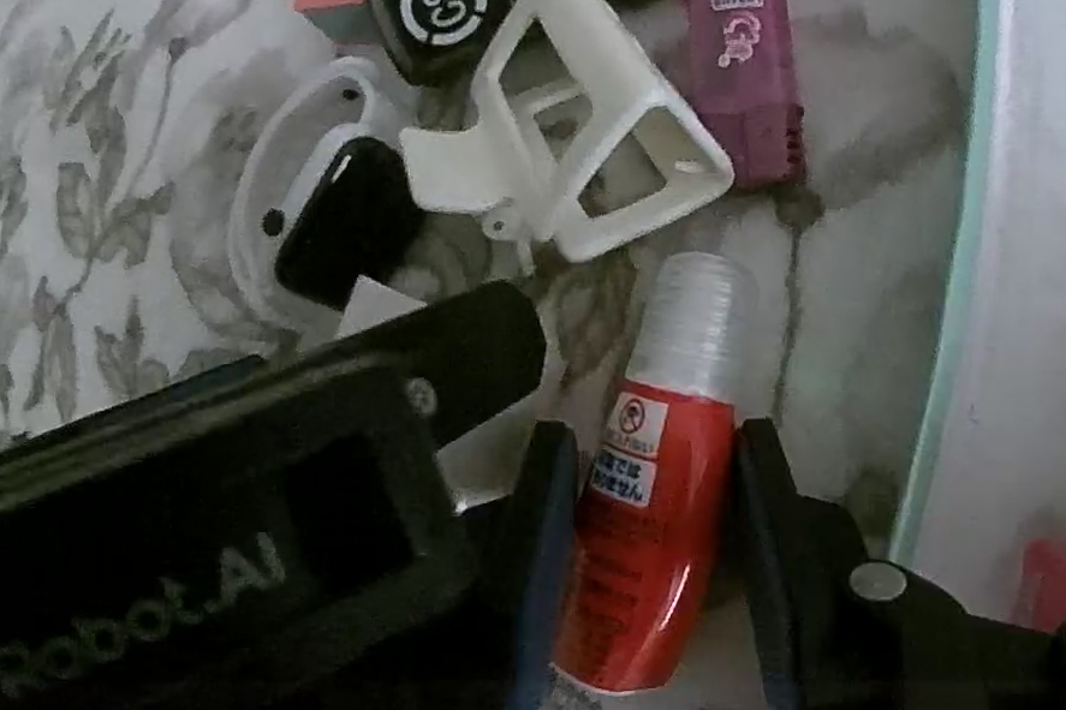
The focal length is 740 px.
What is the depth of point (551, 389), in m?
0.146
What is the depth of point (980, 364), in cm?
12.1
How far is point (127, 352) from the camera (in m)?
0.187
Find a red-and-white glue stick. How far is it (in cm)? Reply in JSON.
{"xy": [654, 495], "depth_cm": 11.1}
